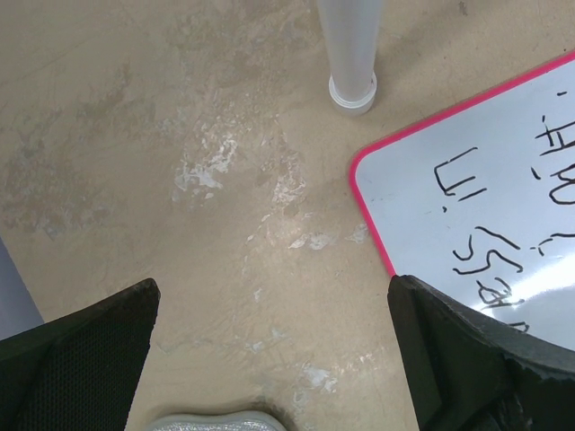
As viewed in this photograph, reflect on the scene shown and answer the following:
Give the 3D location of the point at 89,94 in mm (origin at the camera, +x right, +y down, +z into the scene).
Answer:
(-186, -113, 367)

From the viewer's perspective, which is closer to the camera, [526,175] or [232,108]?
[526,175]

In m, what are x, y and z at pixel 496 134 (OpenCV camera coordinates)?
(0.163, -0.063, 0.294)

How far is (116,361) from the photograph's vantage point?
0.113m

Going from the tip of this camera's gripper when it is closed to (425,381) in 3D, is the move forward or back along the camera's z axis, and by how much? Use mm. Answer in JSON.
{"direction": "back", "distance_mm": 28}

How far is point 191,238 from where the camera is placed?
35.7 centimetres

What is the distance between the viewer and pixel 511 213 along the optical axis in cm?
29.5

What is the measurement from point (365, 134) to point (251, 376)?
24.0 centimetres

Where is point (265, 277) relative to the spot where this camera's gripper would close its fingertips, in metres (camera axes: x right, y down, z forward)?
(-0.017, 0.030, 0.197)

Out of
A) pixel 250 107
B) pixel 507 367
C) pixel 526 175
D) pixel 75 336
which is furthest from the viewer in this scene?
pixel 250 107

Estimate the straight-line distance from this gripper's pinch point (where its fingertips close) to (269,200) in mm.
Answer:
195

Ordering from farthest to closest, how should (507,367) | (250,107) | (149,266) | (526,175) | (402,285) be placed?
(149,266) → (250,107) → (526,175) → (402,285) → (507,367)

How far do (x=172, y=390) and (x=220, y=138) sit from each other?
0.244 meters

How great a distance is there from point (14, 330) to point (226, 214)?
25.5 centimetres

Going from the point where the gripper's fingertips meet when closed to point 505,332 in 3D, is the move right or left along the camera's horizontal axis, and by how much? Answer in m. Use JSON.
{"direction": "right", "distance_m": 0.054}

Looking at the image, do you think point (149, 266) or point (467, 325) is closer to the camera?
point (467, 325)

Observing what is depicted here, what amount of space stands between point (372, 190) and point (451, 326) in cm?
22.5

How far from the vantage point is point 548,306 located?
0.295m

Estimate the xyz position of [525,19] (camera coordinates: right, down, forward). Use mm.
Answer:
(182, -150, 287)

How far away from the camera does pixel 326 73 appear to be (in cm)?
32.1

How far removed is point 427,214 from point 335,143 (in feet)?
0.313

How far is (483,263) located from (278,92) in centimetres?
22.0

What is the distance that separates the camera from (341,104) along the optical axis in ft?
0.900

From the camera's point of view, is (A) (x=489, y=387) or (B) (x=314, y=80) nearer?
(A) (x=489, y=387)

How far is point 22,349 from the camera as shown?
0.269 ft

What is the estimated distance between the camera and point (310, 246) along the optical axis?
33.5 cm

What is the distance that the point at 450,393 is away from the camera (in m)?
0.100
